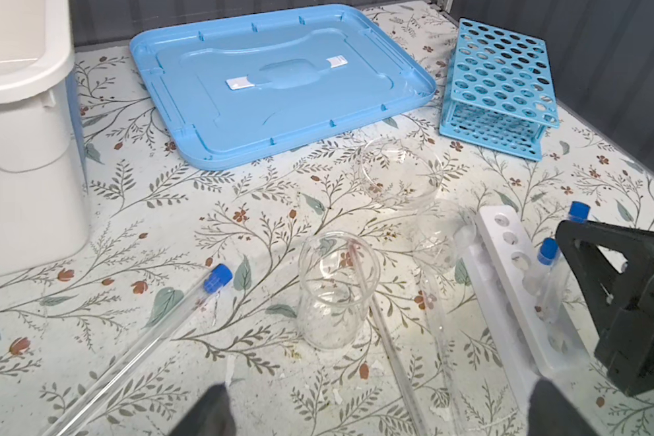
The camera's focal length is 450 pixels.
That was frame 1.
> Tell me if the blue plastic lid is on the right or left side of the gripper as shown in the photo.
Left
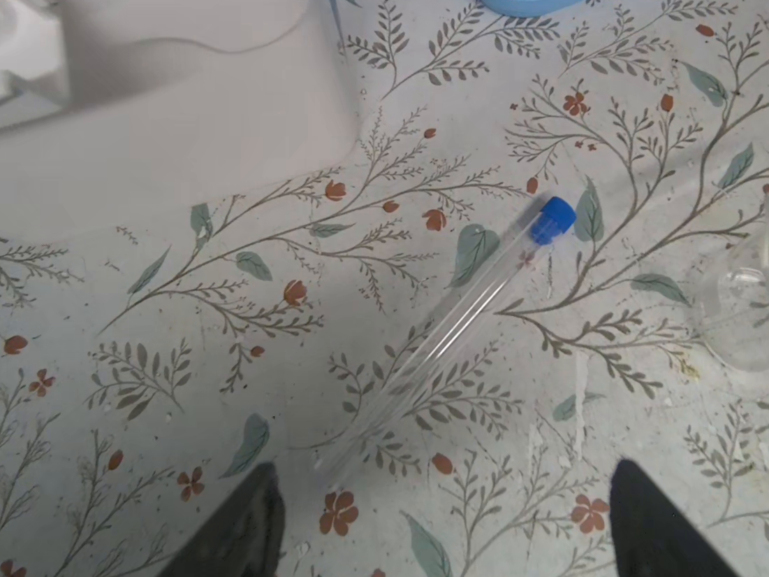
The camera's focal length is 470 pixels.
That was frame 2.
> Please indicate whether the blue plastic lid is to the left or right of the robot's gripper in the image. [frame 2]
Right
